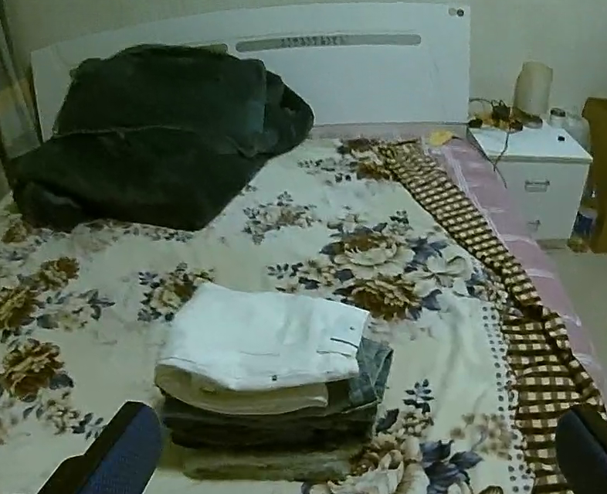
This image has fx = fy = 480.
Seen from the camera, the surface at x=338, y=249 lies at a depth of 45 inches.
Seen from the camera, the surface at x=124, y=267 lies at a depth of 45 inches.
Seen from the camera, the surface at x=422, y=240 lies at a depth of 45 inches.
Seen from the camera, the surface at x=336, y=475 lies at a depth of 27 inches.
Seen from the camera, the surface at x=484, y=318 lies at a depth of 36 inches.
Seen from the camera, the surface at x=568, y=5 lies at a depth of 61 inches.
